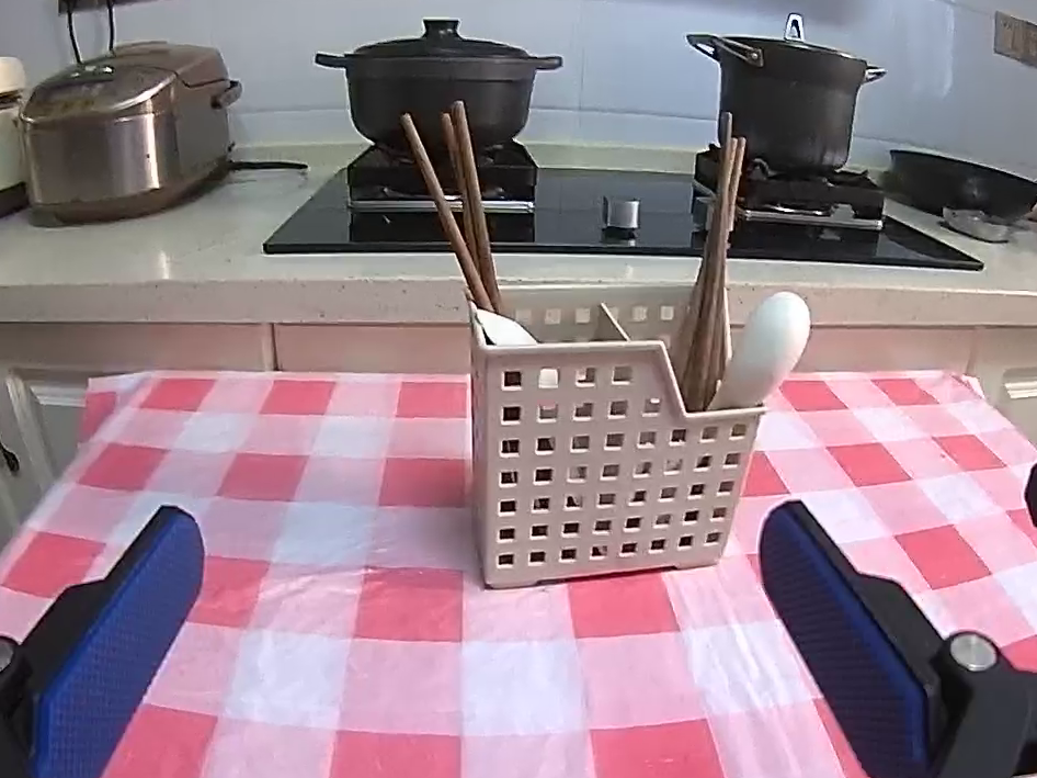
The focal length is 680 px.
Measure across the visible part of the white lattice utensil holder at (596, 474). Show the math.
True size ≈ 15.9 cm
Opposite edges: (616, 290), (617, 572)
Apparent size = √((617 - 616)² + (572 - 290)²) = 282 px
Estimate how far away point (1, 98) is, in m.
0.77
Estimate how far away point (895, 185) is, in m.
1.09
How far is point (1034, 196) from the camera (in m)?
0.86
